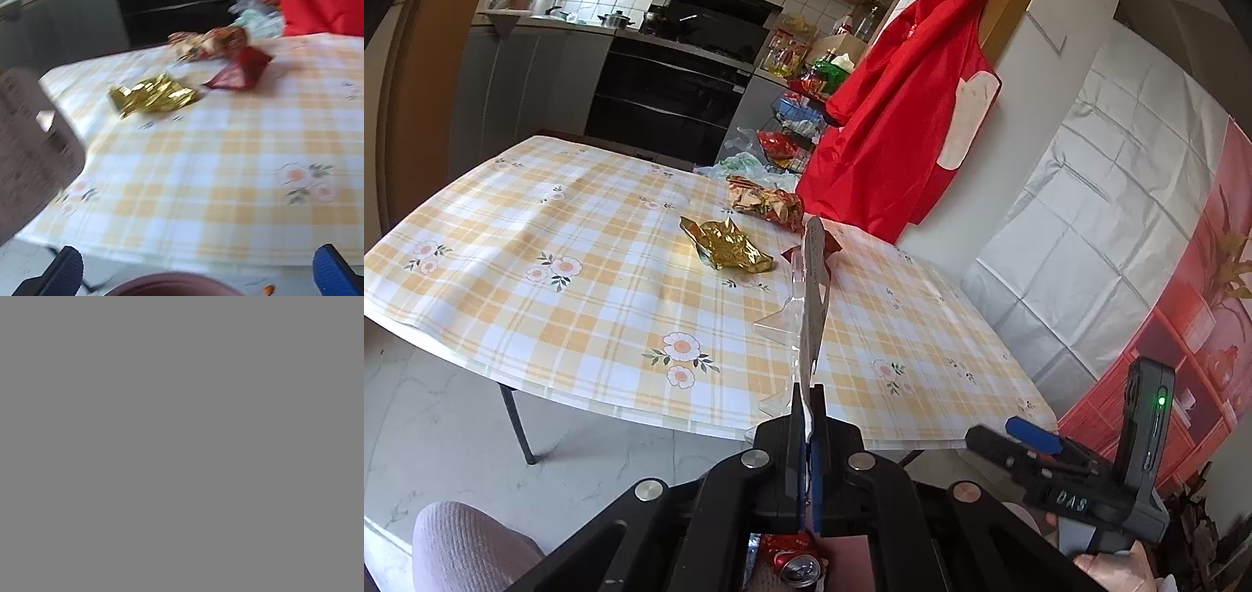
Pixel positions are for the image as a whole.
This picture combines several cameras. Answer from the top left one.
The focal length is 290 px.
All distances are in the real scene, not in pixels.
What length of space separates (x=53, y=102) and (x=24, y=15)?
1.728m

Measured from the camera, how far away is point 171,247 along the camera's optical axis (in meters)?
0.264

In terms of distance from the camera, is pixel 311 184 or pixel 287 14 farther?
pixel 287 14

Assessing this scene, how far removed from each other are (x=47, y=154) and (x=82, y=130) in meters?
0.279

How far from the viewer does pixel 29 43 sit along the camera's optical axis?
1562mm

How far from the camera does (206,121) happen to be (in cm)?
41.8

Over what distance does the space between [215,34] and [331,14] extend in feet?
1.004

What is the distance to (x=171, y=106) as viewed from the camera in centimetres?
46.8

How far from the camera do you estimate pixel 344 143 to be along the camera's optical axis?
32.1cm

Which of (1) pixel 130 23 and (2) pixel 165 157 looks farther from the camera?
(1) pixel 130 23

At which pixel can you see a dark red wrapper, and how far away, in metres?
(239,68), 0.449 metres

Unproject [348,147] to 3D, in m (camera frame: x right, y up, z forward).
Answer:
(0.205, 0.004, 0.315)

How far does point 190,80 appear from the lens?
0.544m

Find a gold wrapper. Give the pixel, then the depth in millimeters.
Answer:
(154,96), 482 millimeters

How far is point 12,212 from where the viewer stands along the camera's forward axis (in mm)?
184

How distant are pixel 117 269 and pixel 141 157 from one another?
1.875 ft

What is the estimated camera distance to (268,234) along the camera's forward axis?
25.1 centimetres

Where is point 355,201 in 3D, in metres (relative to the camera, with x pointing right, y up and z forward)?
(0.177, -0.052, 0.253)

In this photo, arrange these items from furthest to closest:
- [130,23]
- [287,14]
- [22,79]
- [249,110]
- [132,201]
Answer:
1. [130,23]
2. [287,14]
3. [249,110]
4. [132,201]
5. [22,79]
